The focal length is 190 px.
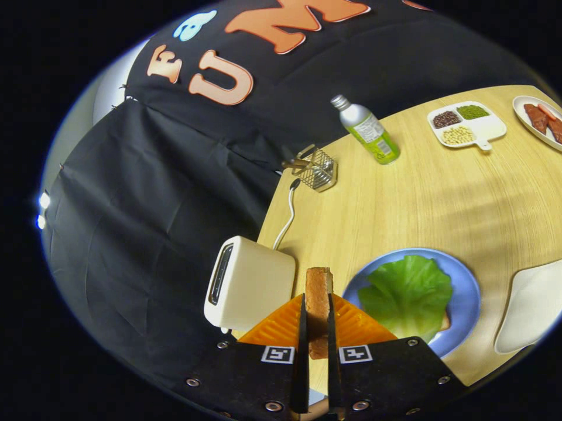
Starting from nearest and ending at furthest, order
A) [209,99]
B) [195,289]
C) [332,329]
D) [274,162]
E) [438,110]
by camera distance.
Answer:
[332,329]
[438,110]
[209,99]
[195,289]
[274,162]

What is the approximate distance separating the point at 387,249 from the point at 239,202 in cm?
88.5

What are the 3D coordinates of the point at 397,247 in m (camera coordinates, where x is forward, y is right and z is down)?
(0.255, 0.179, 0.066)

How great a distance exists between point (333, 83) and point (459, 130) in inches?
17.05

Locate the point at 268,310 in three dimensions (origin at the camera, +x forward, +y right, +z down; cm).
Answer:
(32.7, -3.2, 22.0)

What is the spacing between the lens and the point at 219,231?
95.1 cm

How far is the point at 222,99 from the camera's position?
702 mm

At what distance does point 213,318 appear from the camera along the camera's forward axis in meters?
0.28

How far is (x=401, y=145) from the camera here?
1.135ft

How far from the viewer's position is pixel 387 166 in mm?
355

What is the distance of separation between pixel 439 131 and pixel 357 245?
1.048 feet

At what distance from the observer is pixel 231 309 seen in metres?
0.29

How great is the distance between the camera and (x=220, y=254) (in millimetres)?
416

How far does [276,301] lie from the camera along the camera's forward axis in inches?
13.59

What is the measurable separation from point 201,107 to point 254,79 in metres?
0.39

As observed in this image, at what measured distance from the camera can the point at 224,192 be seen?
1.02 metres

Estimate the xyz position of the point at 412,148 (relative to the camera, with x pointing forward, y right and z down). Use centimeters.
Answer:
(31.5, 26.7, -15.6)

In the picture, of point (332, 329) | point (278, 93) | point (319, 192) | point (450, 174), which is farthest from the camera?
point (278, 93)

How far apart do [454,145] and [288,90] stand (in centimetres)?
58.3

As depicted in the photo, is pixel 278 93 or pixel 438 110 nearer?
pixel 438 110

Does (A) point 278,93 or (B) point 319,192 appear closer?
(B) point 319,192

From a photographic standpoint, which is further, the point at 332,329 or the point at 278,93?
the point at 278,93

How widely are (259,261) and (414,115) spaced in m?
0.56
